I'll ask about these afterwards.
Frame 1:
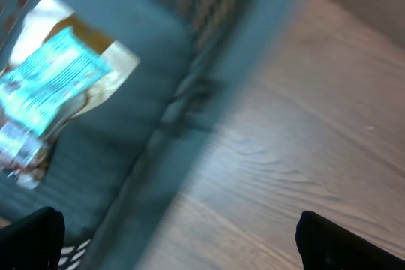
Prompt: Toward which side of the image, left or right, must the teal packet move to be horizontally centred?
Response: right

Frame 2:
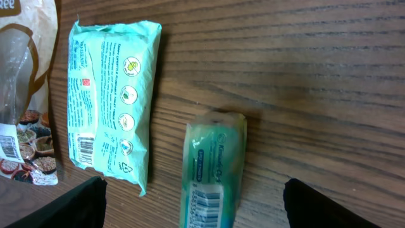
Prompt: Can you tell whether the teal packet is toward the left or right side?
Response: left

